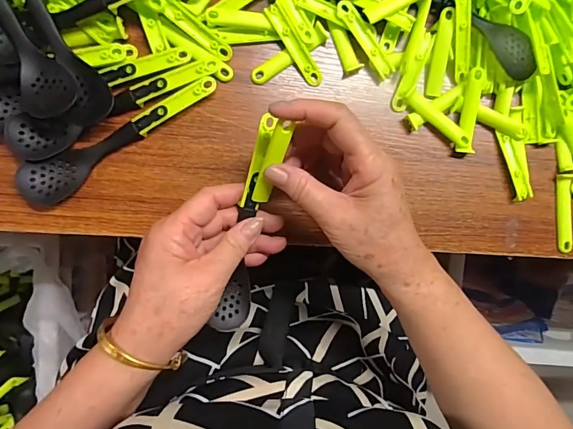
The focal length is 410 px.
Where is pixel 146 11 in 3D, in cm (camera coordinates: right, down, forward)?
(-11.6, -16.9, 34.9)

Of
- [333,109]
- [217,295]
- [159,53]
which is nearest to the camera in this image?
[333,109]

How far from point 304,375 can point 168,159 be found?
0.22 m

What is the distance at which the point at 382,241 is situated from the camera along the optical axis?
0.917ft

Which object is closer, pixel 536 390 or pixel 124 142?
pixel 536 390

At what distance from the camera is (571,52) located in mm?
356

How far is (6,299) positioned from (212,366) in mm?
586

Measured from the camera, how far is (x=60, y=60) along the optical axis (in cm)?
33.8

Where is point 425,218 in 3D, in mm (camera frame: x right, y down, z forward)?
(132, 4, 379)

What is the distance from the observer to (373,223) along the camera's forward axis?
27.9cm

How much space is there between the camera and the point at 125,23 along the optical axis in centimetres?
35.3

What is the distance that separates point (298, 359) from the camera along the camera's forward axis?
1.247ft

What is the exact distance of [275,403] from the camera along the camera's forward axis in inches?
10.23

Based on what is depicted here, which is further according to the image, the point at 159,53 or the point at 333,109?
the point at 159,53

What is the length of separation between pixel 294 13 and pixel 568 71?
257 mm

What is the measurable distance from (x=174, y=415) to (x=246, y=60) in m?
0.28

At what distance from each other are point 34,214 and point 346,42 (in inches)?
12.10

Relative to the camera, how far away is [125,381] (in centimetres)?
28.1

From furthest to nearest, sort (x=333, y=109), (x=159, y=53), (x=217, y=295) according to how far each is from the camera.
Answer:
(x=159, y=53) > (x=217, y=295) > (x=333, y=109)

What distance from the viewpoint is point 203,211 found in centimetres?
30.9

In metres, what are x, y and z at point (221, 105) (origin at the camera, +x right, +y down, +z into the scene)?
(-0.057, -0.096, 0.365)

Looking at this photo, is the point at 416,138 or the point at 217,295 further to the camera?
the point at 416,138

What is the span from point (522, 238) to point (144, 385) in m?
0.35
